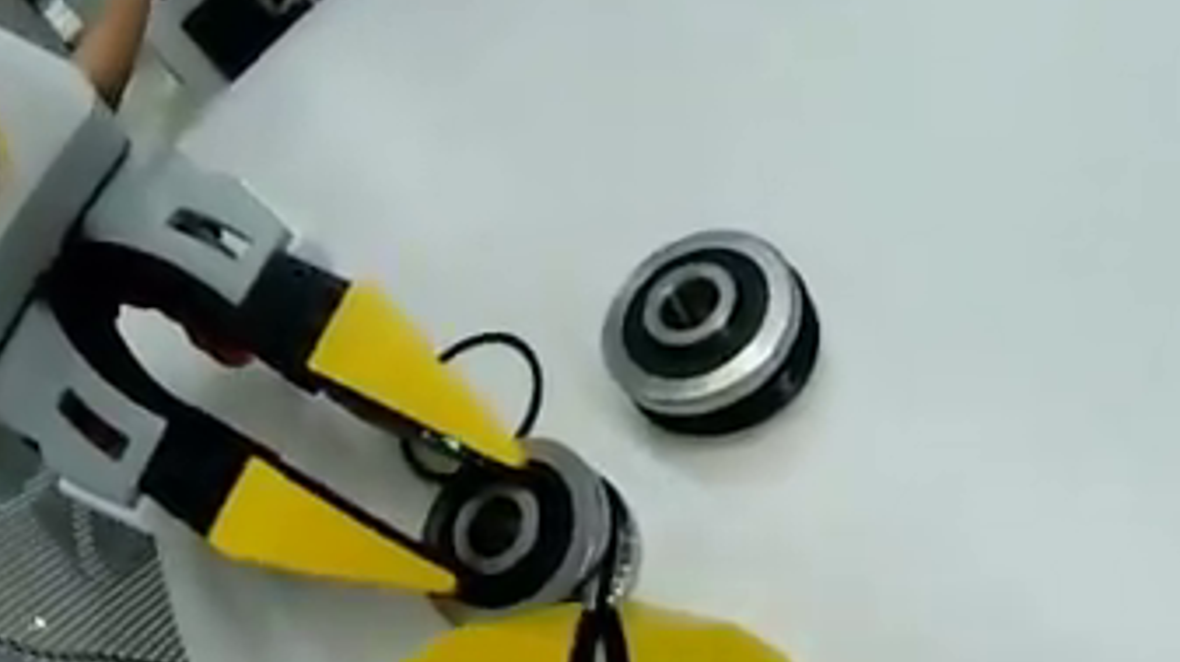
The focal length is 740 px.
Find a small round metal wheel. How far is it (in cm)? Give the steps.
Pixel: (716, 323)
Opposite edges: (639, 408), (785, 262)
Size in the image = √((785 − 639)² + (408 − 262)²) = 206 px
Actual size ≈ 4.0 cm
Depth = focal length × actual size / size in the image = 740 × 4.0 / 206 = 14.4 cm
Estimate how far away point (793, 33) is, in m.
0.22
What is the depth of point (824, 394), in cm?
14.0
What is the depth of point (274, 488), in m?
0.13
